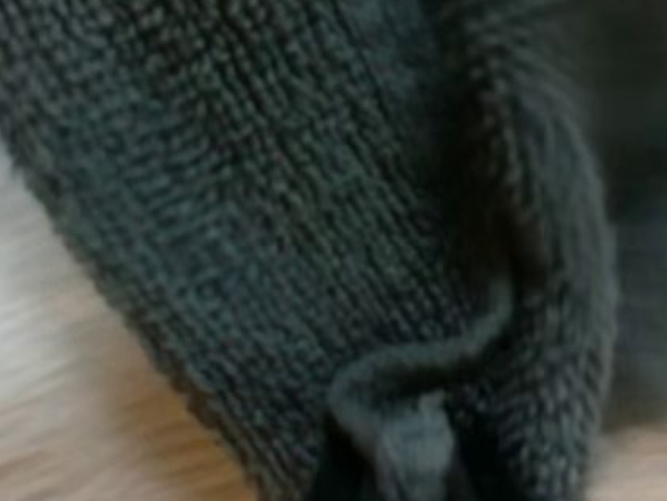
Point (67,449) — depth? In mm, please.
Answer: about 131 mm
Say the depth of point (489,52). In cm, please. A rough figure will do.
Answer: about 11 cm
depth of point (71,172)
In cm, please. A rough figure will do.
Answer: about 11 cm
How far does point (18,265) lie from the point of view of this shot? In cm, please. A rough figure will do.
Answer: about 12 cm
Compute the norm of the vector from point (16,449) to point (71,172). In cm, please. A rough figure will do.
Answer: about 4 cm
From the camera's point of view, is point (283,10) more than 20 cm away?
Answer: no
